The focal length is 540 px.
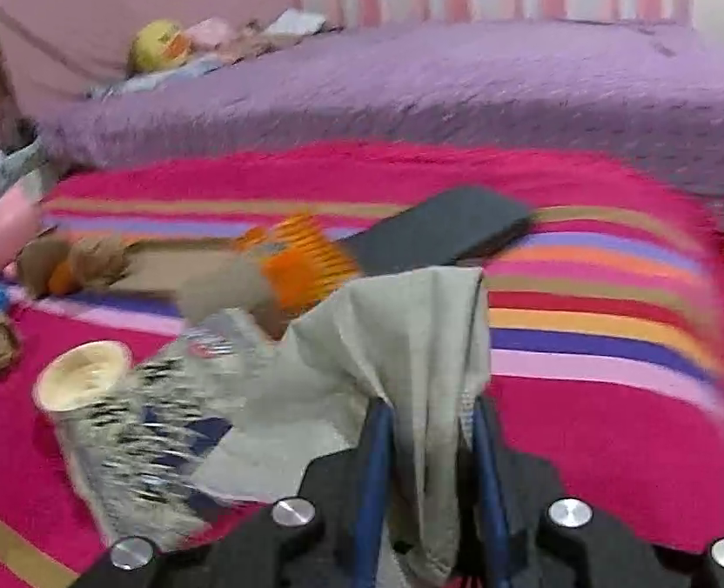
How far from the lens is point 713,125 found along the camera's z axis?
0.77 metres

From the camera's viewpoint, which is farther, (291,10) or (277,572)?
(291,10)

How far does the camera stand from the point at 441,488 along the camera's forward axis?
112 millimetres

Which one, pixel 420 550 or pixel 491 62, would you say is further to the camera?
pixel 491 62

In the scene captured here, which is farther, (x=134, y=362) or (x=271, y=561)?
(x=134, y=362)

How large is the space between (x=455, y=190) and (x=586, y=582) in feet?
1.17

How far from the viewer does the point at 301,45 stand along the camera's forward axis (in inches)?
85.52

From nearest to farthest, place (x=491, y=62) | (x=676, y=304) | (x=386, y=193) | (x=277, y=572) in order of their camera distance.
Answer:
(x=277, y=572) < (x=676, y=304) < (x=386, y=193) < (x=491, y=62)

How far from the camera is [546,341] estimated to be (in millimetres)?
263

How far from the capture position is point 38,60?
1543 mm

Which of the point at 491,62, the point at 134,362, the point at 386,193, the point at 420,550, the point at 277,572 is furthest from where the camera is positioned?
the point at 491,62

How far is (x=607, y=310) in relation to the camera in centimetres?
27.3

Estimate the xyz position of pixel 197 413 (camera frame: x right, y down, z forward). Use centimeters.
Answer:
(-7.6, 5.5, 23.4)

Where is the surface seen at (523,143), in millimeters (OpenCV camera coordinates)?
(299, -284, 947)

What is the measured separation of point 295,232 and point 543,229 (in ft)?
0.56

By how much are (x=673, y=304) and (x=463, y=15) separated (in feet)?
9.29

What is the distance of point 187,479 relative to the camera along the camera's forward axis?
20.7 centimetres

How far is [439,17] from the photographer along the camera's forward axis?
8.817ft

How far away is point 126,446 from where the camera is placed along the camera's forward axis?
218 mm

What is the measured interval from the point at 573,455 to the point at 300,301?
0.604 feet

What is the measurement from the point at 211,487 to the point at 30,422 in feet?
0.71

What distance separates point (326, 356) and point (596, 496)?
0.12 metres

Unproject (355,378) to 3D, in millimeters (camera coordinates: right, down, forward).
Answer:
(-2, 21, 134)
